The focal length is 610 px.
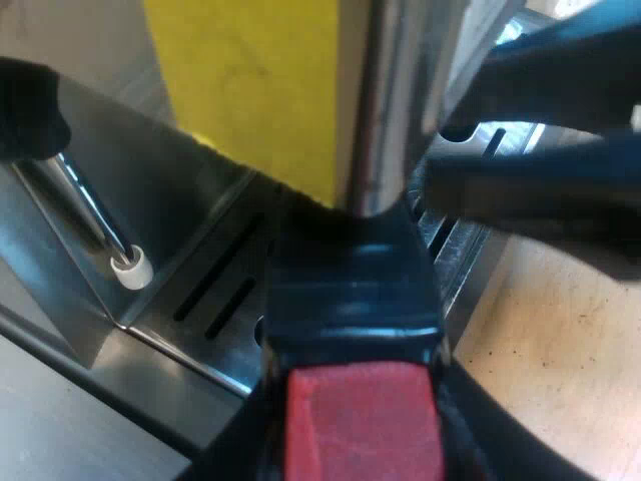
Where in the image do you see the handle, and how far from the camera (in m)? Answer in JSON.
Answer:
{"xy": [353, 291], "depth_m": 0.091}

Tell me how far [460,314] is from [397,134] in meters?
0.207

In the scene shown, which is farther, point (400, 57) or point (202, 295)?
point (202, 295)

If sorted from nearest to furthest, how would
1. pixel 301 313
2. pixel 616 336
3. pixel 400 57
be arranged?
1. pixel 400 57
2. pixel 301 313
3. pixel 616 336

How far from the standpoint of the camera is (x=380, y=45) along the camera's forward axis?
0.062 m

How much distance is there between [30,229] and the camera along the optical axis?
191mm

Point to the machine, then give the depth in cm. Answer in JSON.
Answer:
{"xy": [170, 200], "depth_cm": 24.9}

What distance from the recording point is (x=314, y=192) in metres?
0.079

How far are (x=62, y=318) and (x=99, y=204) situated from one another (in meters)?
0.053

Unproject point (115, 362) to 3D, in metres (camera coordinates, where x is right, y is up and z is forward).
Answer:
(-0.087, -0.044, 0.251)

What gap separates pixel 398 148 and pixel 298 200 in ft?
0.101

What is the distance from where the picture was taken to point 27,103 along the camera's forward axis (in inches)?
5.88

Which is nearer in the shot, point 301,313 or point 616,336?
point 301,313

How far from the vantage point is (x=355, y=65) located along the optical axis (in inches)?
2.51

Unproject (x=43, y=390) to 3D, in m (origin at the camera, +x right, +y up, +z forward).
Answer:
(-0.114, -0.054, 0.244)

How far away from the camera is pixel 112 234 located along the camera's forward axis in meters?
0.213

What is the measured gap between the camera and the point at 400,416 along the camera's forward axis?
8.2cm

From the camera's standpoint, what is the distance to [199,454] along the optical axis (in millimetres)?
81

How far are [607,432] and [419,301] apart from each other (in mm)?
250
